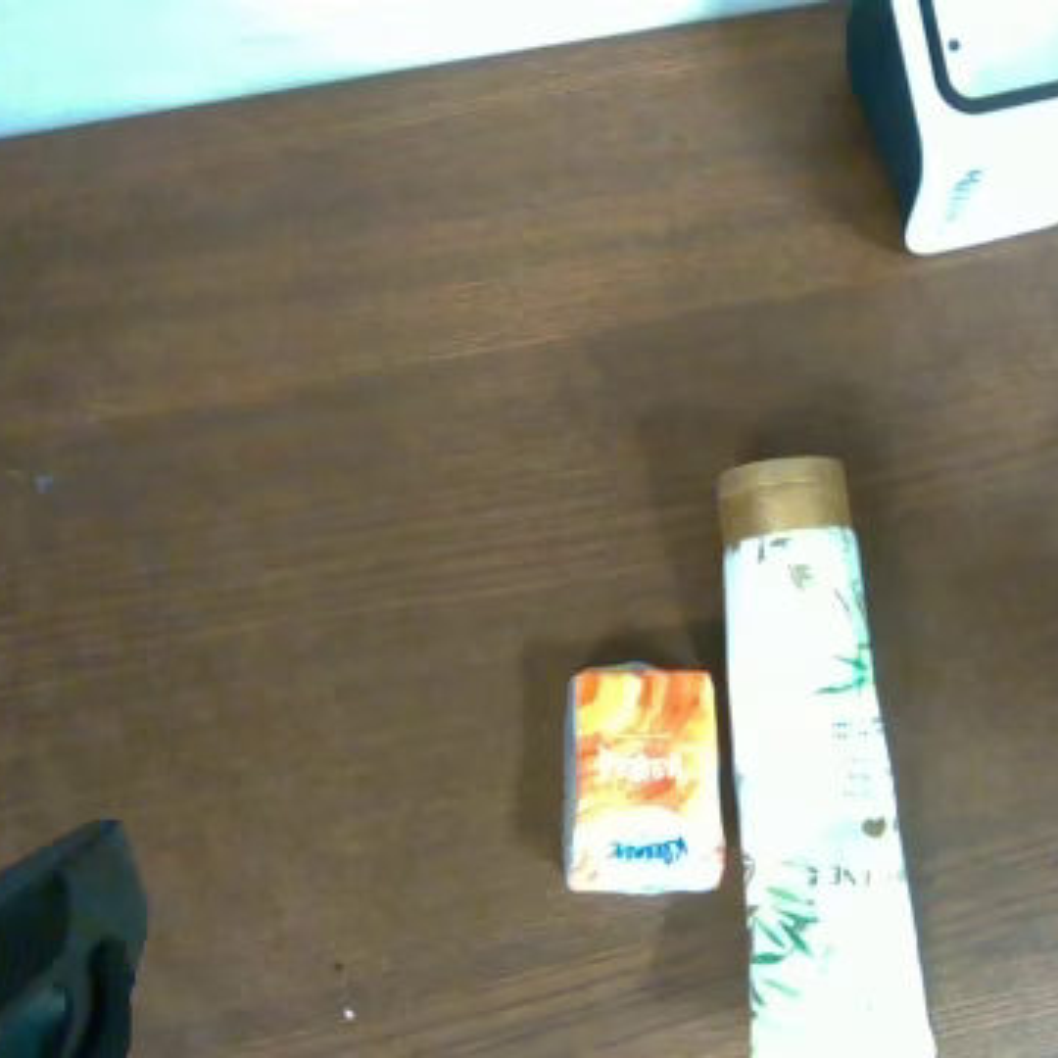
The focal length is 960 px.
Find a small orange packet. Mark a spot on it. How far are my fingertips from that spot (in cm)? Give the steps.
Where the fingertips would meet: at (610, 869), depth ≈ 9.5 cm
Small orange packet: at (648, 847), depth ≈ 33.3 cm
Forward = object depth − fingertip depth = 33.3 − 9.5 = 23.8 cm
Right of the fingertips ≈ 1.1 cm
Down from the fingertips ≈ 7.6 cm
Total distance = √(forward² + right² + down²) = √(23.8² + 1.1² + 7.6²) = 25.0 cm
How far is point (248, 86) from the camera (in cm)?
43.7
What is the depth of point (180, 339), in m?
0.41
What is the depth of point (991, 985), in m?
0.34
